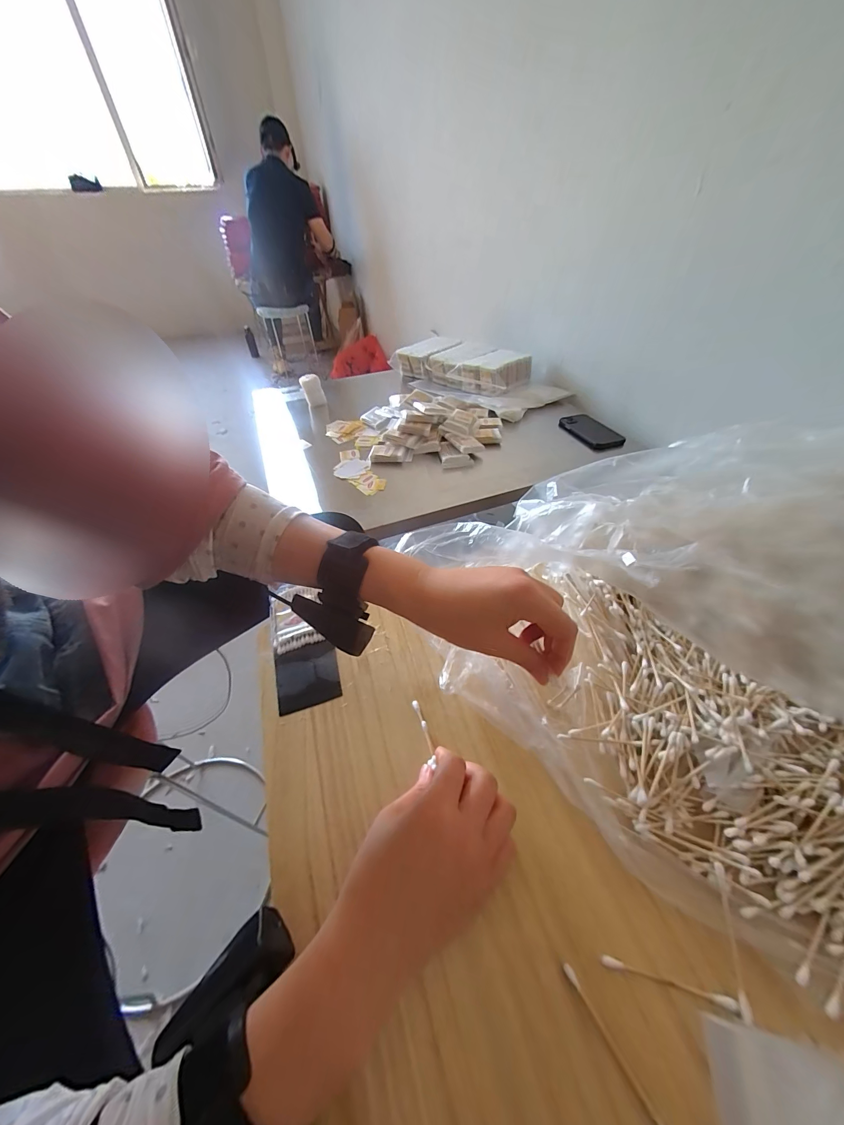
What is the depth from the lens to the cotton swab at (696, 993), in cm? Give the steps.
Edges: (599, 958), (741, 1009)
Actual span across the line of sight ≈ 8.9 cm
Span in the image = √((741 - 599)² + (1009 - 958)²) = 151 px
Focal length ≈ 360 px
Depth = focal length × actual span / span in the image = 360 × 8.9 / 151 = 21.2 cm
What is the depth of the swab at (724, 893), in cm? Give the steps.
Edges: (717, 860), (746, 1025)
Actual span across the line of sight ≈ 10.4 cm
Span in the image = √((746 - 717)² + (1025 - 860)²) = 168 px
Depth = focal length × actual span / span in the image = 360 × 10.4 / 168 = 22.3 cm
